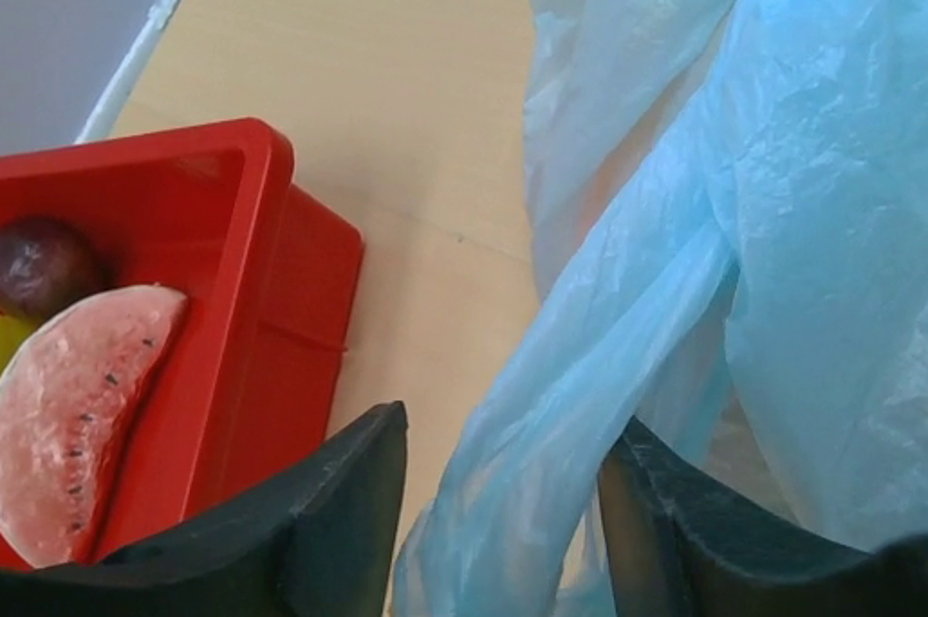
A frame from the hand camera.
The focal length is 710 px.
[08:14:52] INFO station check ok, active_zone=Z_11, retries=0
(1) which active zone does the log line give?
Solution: the log line gives the active zone as Z_11.
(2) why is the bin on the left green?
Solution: it's not green, it's red
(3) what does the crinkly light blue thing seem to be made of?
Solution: it looks like it's made of thin, see-through plastic.
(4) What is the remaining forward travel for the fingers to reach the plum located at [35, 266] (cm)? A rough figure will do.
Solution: 18 centimetres
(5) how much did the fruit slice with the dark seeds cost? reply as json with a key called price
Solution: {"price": "can't tell from the photo"}
